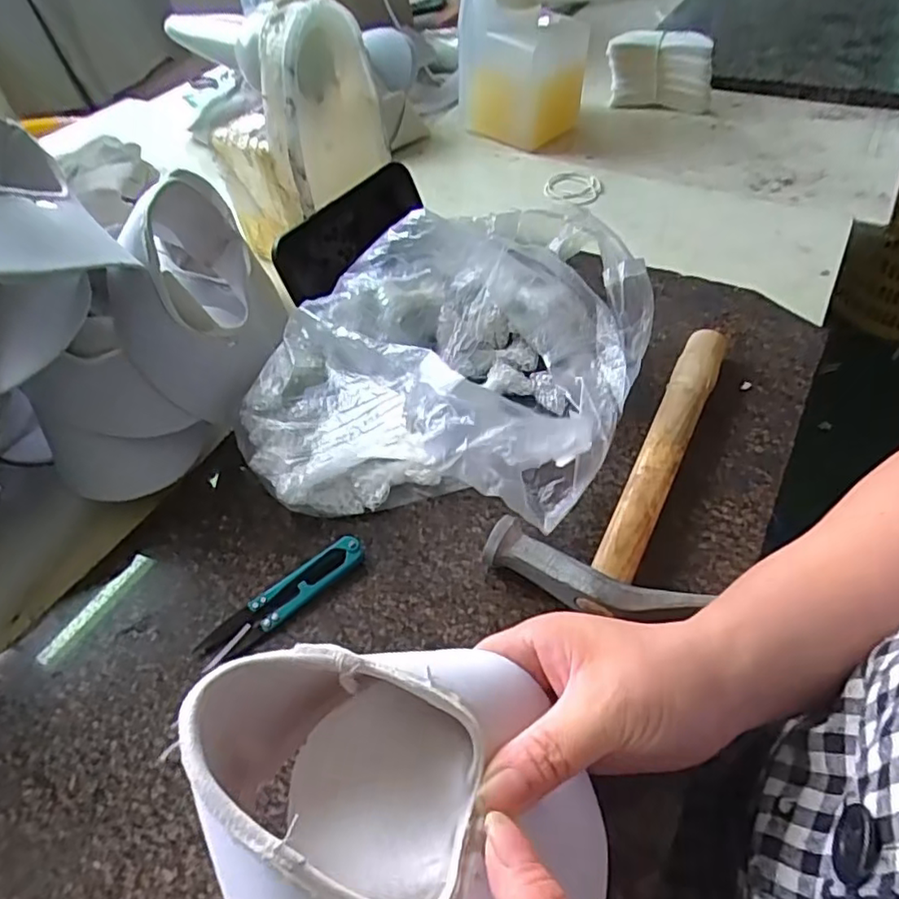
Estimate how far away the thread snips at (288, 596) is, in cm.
34.5
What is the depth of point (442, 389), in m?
0.357
